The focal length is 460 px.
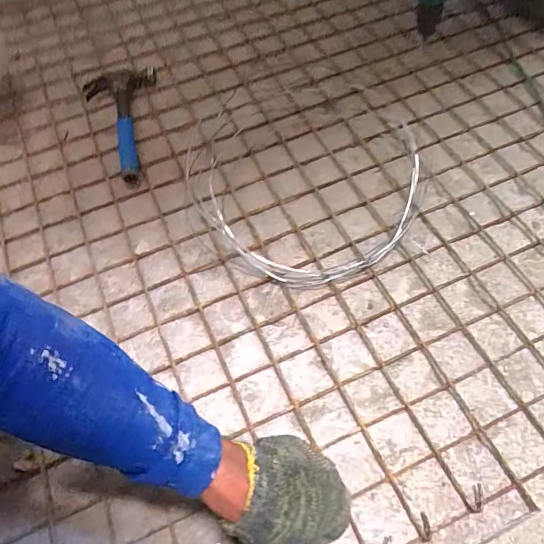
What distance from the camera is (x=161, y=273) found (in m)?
0.625

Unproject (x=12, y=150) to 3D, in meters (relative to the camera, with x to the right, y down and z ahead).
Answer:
(-0.435, -0.204, 0.774)

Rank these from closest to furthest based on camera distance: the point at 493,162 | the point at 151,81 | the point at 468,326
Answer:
the point at 468,326
the point at 493,162
the point at 151,81

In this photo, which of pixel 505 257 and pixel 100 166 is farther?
pixel 100 166

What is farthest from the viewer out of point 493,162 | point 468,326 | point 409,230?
point 493,162

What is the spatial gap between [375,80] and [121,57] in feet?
1.637

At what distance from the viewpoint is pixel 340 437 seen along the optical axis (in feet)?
1.647

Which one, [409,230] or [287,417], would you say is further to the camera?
[409,230]

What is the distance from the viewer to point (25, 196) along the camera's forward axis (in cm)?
71.3

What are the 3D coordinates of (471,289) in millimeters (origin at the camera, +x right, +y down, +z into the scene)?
(253, 22, 586)

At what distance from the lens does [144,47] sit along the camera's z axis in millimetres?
899

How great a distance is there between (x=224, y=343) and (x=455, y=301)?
0.292 m

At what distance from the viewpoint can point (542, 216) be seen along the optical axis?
0.639 meters

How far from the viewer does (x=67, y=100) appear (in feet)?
2.755

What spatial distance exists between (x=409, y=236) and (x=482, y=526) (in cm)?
34.3

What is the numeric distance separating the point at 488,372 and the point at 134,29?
87.0 cm

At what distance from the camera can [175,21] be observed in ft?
2.983

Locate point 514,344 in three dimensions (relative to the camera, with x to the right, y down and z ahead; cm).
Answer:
(28.4, 8.5, 54.1)

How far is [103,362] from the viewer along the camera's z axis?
1.098 feet

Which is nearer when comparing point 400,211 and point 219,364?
point 219,364

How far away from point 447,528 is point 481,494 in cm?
4.9

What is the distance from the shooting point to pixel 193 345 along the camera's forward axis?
57.1 centimetres

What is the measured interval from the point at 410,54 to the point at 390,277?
1.450 ft
